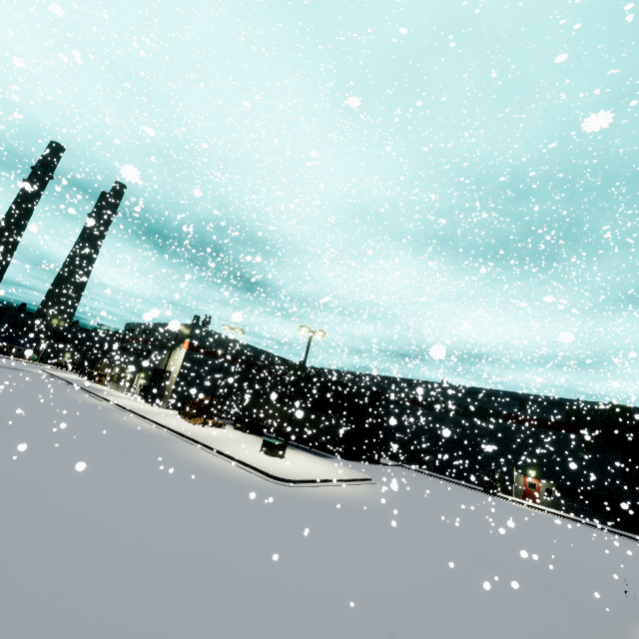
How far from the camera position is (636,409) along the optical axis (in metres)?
30.0

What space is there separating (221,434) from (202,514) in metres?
18.4

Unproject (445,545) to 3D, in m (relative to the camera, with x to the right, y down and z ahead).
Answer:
(5.36, 9.59, 13.55)

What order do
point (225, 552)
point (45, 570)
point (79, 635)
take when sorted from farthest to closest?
point (225, 552), point (45, 570), point (79, 635)

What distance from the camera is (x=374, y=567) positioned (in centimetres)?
986

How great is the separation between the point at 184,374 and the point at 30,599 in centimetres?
3675

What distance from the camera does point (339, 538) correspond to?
11523mm

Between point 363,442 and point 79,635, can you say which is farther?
point 363,442

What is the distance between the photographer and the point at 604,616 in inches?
405

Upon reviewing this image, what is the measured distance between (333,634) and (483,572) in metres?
8.16

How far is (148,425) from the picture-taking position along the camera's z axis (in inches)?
1006

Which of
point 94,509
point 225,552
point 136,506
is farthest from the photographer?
point 136,506

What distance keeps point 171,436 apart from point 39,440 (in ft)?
30.4

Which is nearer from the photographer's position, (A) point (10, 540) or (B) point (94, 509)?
(A) point (10, 540)

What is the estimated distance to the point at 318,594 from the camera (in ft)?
25.2

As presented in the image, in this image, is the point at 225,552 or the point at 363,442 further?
the point at 363,442

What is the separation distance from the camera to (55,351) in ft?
239

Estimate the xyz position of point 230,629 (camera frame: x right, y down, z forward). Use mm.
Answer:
(-1643, 5701, 5875)

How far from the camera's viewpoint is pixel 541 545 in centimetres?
1736

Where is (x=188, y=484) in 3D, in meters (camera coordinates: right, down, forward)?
(-5.53, 6.97, 13.47)

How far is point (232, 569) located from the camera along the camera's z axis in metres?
7.88

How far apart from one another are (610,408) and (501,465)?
11.7 meters

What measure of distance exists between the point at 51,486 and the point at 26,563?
465 centimetres
